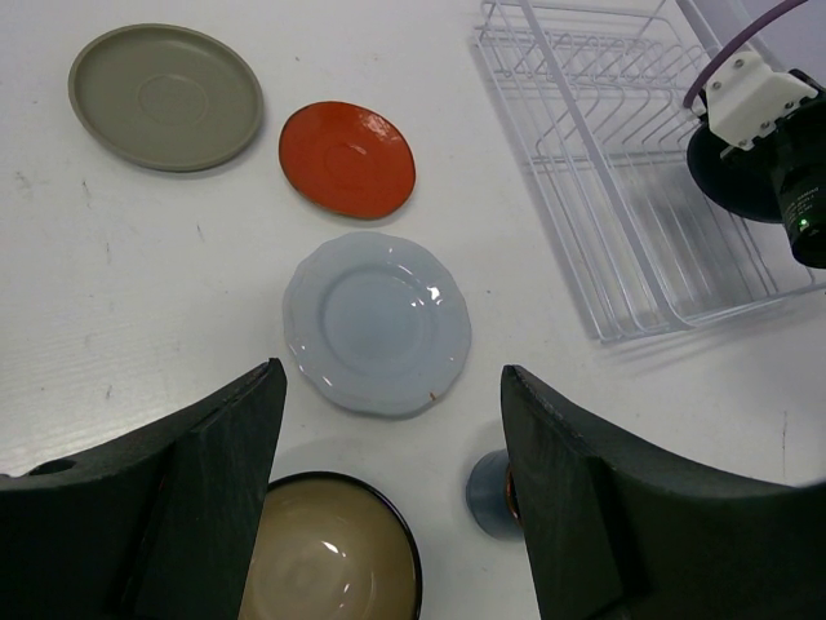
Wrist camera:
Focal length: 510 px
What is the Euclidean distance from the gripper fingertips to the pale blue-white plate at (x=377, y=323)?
10.0 inches from the fingertips.
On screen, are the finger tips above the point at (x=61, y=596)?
Yes.
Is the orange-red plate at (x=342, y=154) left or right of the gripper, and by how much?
Should be 2.3 inches left.
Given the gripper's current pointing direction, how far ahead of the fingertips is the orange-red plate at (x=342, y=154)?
12.2 inches forward.
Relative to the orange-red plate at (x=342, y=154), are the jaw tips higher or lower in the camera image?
In the camera image, the jaw tips appear lower than the orange-red plate at (x=342, y=154).
